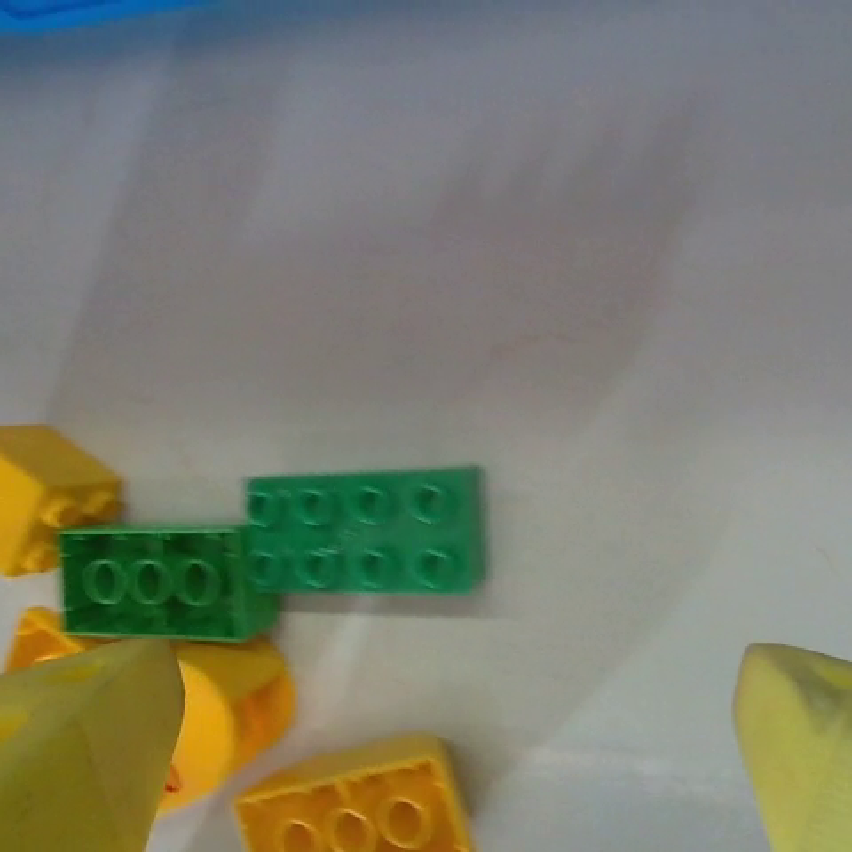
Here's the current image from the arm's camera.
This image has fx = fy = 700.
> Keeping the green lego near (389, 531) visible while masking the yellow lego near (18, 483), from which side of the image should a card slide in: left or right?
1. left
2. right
1.
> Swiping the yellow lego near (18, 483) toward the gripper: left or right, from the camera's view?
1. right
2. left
1.
